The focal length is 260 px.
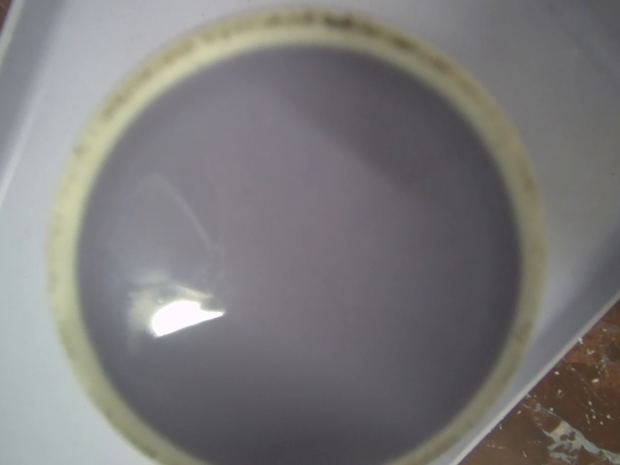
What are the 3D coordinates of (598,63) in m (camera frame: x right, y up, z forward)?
(0.122, 0.067, 0.119)

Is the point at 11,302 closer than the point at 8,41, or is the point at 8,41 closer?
the point at 8,41

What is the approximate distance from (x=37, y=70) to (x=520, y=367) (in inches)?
10.31

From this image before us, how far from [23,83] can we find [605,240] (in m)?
0.27

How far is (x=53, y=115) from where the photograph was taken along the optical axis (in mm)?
105

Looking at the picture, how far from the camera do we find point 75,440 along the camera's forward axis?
142 millimetres

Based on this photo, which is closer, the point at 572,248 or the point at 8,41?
the point at 8,41

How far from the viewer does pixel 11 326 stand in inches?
4.86

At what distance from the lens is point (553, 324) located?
0.14 metres

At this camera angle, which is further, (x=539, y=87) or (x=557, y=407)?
(x=557, y=407)

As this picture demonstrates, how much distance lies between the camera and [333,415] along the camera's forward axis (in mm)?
71

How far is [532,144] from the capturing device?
0.12 m

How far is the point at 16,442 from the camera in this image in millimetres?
139

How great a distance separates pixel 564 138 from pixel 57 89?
22.0 cm

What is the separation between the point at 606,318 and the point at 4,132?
0.31 meters

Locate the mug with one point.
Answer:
(298, 250)

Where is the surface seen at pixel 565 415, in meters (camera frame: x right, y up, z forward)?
(0.157, -0.106, 0.169)

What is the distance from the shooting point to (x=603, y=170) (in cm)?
13.0
